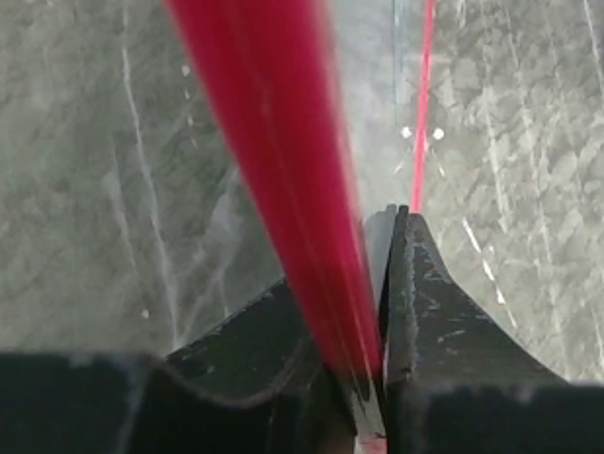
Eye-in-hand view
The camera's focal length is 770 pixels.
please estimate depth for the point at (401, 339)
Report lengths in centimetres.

roughly 8.9 cm

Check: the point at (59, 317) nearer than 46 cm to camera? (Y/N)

Y

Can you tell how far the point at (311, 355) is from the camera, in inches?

roughly 3.5 in

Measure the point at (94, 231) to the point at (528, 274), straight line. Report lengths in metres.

roughly 0.212 m

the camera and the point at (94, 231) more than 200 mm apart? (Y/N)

Y

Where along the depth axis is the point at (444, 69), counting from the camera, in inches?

roughly 14.9 in

